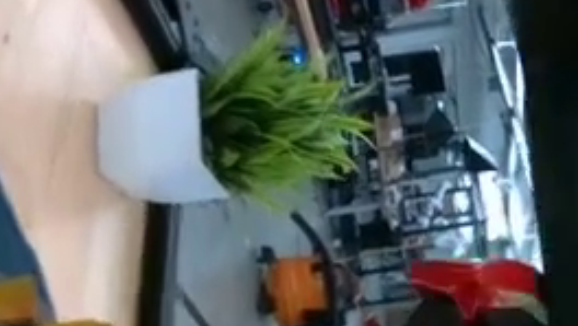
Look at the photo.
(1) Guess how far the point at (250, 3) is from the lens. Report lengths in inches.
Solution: The depth is 174 inches.
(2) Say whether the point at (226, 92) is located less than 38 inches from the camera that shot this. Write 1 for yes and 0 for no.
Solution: 1
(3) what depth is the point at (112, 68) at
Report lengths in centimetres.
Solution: It's roughly 51 centimetres from the lens.
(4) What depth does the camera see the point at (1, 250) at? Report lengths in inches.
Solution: It's 13 inches away.
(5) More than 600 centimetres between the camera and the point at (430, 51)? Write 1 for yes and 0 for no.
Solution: 0
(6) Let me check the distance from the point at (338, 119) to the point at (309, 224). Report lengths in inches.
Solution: Approximately 165 inches.
